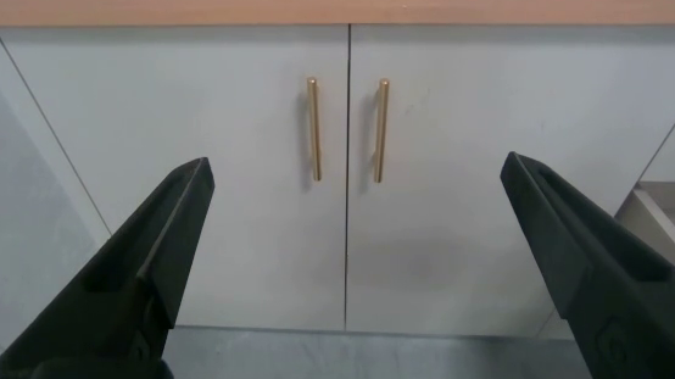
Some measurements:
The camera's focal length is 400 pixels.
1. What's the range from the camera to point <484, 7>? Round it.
42 centimetres
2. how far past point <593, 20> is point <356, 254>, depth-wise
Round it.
28 centimetres
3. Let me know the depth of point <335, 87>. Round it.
47 centimetres
